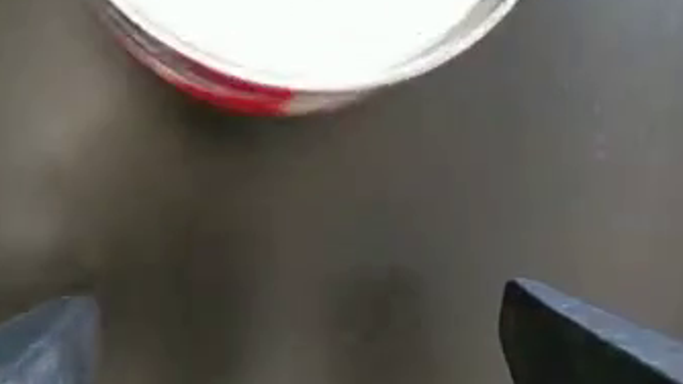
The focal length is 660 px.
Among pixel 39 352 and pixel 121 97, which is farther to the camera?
pixel 121 97

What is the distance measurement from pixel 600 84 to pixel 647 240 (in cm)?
3.7

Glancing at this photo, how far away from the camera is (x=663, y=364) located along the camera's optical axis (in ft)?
0.258

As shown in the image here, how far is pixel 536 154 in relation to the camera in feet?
0.503

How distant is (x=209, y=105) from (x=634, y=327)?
0.085 metres

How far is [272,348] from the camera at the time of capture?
0.442ft

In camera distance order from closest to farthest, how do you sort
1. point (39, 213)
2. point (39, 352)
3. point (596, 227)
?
point (39, 352), point (39, 213), point (596, 227)

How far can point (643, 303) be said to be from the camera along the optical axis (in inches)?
6.25

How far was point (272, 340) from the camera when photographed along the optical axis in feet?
0.443

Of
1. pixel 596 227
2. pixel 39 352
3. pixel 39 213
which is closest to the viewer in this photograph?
pixel 39 352

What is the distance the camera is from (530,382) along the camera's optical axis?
0.101 meters

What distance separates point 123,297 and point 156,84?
0.043 metres

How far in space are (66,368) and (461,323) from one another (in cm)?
8.8

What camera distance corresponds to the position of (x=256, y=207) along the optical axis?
0.443 ft

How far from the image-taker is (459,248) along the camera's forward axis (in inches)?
5.79

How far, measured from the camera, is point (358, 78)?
102 millimetres

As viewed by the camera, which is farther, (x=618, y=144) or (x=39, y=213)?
(x=618, y=144)

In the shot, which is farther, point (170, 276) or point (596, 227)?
point (596, 227)

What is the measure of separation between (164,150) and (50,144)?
0.022m

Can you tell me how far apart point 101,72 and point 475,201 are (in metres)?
0.083

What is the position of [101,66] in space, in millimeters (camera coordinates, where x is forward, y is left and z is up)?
(128, 48, 25)

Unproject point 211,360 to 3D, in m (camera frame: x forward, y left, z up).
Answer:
(0.131, 0.026, -0.034)

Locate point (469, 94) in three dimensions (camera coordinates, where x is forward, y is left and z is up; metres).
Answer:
(0.150, -0.027, 0.021)
